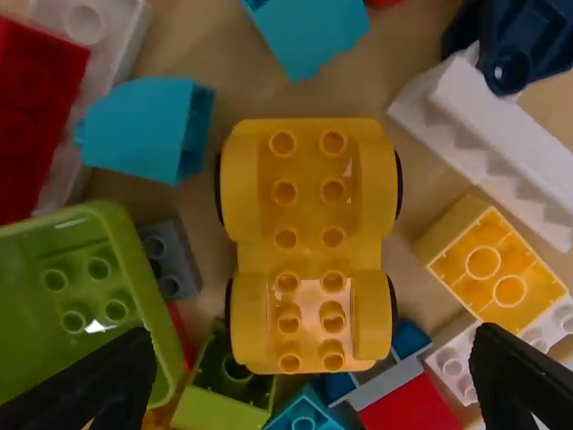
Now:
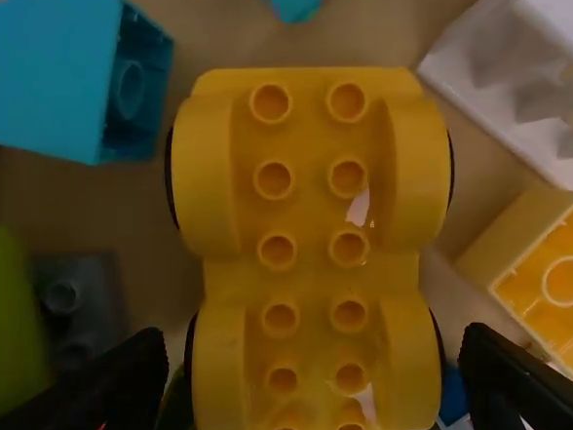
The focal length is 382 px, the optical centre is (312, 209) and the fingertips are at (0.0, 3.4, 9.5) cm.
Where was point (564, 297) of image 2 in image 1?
[481, 274]
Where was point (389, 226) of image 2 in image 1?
[358, 225]
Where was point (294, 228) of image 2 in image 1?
[297, 224]
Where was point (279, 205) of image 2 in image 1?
[287, 209]
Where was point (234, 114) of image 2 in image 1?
[259, 151]
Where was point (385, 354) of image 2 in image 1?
[356, 308]
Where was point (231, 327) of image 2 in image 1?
[254, 288]
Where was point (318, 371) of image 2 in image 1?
[312, 318]
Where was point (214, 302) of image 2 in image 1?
[244, 272]
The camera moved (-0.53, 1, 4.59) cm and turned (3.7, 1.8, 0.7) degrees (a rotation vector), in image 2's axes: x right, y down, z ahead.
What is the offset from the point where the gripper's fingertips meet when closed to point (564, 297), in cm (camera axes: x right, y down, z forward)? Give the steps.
Match in image 1: (481, 274)
Lens distortion: small
With the camera's turn undone = (481, 274) rotated by (-3.7, -1.8, -0.7) degrees = (470, 297)
Shift in x = 470 − 564 = -94 px
Pixels from centre = 470 − 312 = 158 px
Depth = (focal length × move right − pixels from centre × move ahead) / shift = (382 × (-0.53) − 158 × 4.59) / (-94) = (-202.46 − 725.22) / (-94) = -927.68 / (-94) = 9.9 cm
Right of the camera = (x − centre x) × depth / focal length = (564 − 312) × 9.9 / 382 = 6.5 cm
Down from the camera = (y − centre y) × depth / focal length = (297 − 209) × 9.9 / 382 = 2.3 cm
From the fingertips = (right, down, depth) − fingertips = (6.5, 2.3, 9.9) − (0.0, 3.4, 9.5) = (6.5, -1.1, 0.4) cm
Would closing now pinch that exact spot? no
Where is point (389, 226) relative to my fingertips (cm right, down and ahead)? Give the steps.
Match in image 1: (358, 225)
Lens distortion: small
With the camera's turn undone = (358, 225) rotated by (-3.7, -1.8, -0.7) degrees = (346, 249)
Shift in x = 346 − 389 = -43 px
Pixels from centre = 346 − 312 = 34 px
Depth = (focal length × move right − pixels from centre × move ahead) / shift = (382 × (-0.53) − 34 × 4.59) / (-43) = (-202.46 − 156.06) / (-43) = -358.52 / (-43) = 8.3 cm
Right of the camera = (x − centre x) × depth / focal length = (389 − 312) × 8.3 / 382 = 1.7 cm
Down from the camera = (y − centre y) × depth / focal length = (226 − 209) × 8.3 / 382 = 0.4 cm
From the fingertips = (right, down, depth) − fingertips = (1.7, 0.4, 8.3) − (0.0, 3.4, 9.5) = (1.7, -3.0, -1.2) cm
Would closing now pinch that exact spot? no
